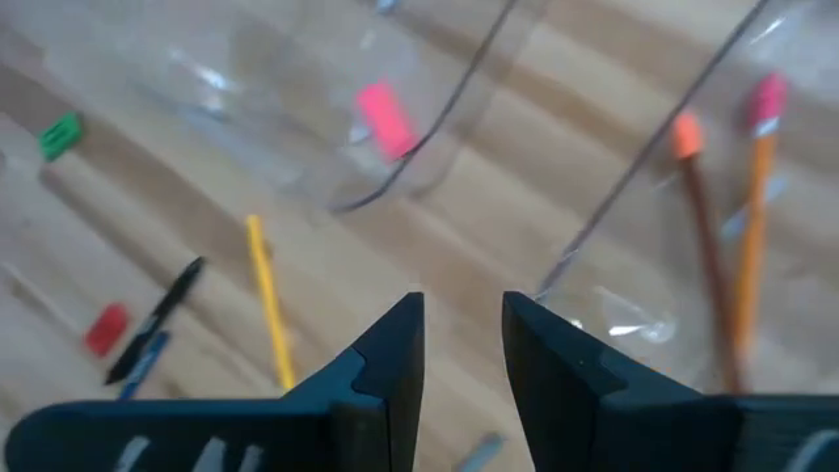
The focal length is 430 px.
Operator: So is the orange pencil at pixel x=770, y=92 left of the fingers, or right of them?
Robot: Right
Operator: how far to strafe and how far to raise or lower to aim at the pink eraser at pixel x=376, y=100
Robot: Left: 4.6 cm; up: 4.2 cm
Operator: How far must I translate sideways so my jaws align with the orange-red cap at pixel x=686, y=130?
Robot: Right: 13.4 cm
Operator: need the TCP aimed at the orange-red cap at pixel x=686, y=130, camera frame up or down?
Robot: Up
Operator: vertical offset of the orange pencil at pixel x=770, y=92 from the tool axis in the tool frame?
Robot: Up: 5.0 cm
